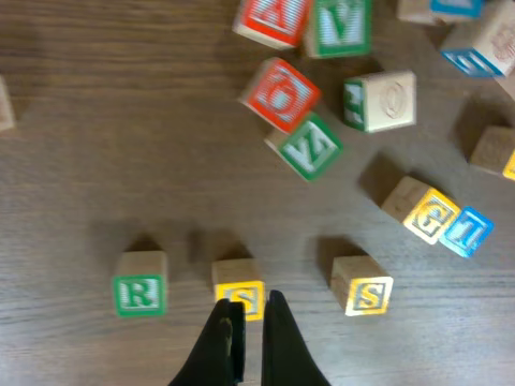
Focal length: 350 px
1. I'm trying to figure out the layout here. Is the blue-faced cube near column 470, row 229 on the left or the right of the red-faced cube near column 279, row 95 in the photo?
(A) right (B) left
(A)
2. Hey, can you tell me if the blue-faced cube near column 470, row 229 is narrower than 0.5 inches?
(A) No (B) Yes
(A)
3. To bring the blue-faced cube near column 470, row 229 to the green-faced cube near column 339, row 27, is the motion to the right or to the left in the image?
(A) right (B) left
(B)
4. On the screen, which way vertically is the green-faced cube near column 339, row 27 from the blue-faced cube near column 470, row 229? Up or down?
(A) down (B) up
(B)
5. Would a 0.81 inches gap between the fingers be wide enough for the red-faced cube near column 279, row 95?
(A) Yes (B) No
(B)
